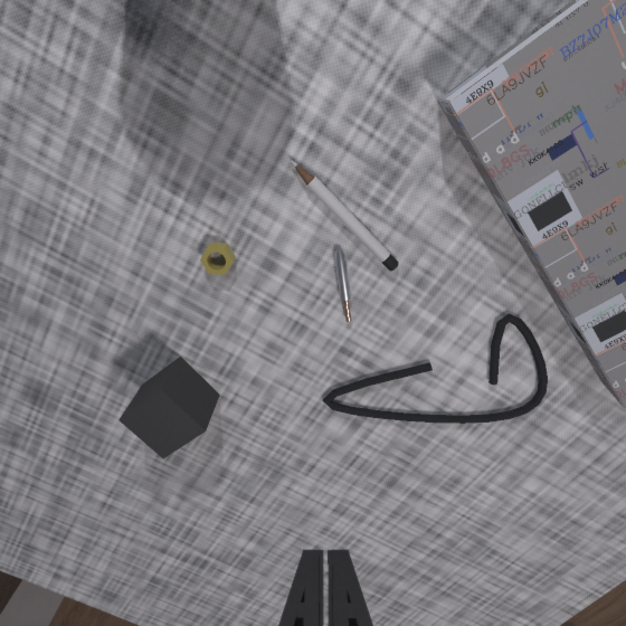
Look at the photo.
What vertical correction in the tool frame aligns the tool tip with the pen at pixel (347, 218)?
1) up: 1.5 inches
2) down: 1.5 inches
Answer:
1)
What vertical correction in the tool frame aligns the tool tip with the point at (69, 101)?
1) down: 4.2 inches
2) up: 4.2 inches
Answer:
2)
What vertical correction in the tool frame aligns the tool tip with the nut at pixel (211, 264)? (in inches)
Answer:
up: 0.2 inches
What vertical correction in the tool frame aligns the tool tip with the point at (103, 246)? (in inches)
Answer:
up: 0.6 inches
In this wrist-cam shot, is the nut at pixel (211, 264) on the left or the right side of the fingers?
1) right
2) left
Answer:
2)
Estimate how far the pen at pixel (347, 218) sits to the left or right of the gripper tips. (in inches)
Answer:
right: 0.5 inches
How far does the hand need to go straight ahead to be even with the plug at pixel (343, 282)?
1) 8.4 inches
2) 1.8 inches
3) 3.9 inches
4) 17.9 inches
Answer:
1)
